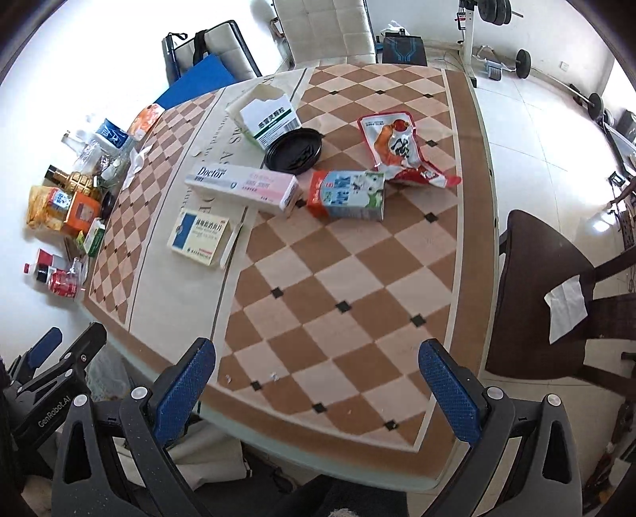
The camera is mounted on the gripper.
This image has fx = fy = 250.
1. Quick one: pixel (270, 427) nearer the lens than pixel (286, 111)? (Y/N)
Y
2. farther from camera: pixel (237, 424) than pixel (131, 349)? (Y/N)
N
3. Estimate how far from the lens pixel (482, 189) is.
About 24.5 cm
